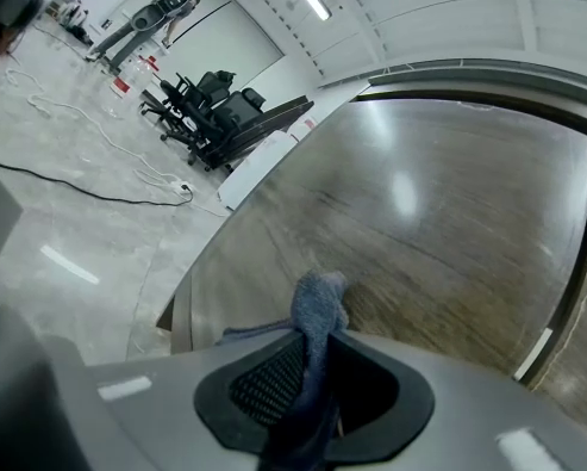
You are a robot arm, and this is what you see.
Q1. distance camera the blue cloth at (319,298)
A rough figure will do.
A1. 100 mm

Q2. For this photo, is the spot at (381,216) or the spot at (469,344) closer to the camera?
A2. The spot at (469,344)

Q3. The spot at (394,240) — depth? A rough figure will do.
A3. 105 mm

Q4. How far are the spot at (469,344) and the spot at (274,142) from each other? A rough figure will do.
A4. 1643 mm

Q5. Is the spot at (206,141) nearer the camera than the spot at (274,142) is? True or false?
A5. False

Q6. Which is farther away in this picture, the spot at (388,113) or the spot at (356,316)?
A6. The spot at (388,113)

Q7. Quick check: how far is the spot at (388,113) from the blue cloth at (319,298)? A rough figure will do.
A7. 240 mm

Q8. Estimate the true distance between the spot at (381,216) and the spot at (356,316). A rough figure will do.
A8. 74 mm

